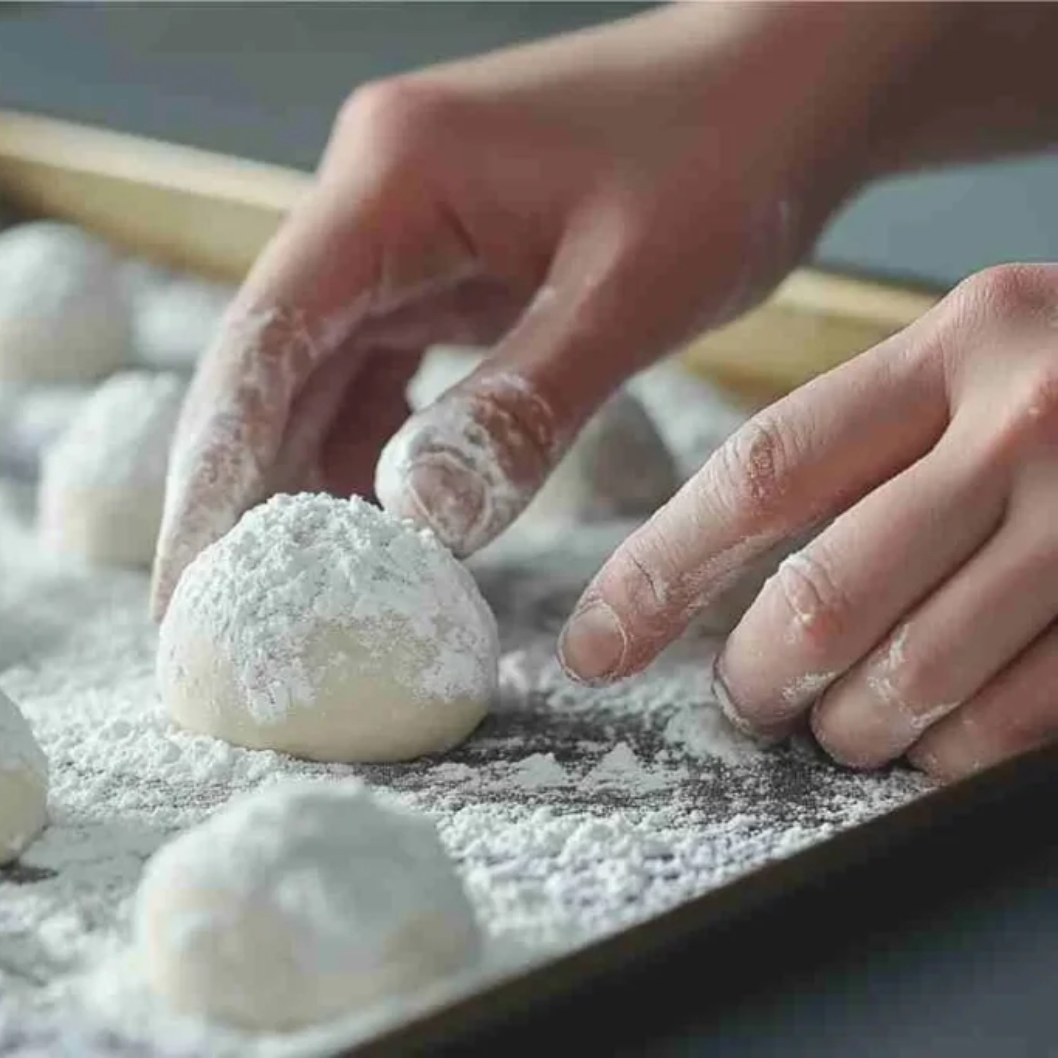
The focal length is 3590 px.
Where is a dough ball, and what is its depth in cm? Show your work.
Pixel: (301, 908)
Endpoints: (135, 927), (462, 888)
Size in the image = √((462 − 135)² + (927 − 888)²) = 329 px
Physical size ≈ 4.2 cm
Depth = focal length × physical size / size in the image = 3590 × 4.2 / 329 = 45.8 cm
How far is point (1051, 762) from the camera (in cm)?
49.3
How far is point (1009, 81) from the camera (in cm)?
65.7
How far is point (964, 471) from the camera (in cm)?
50.2
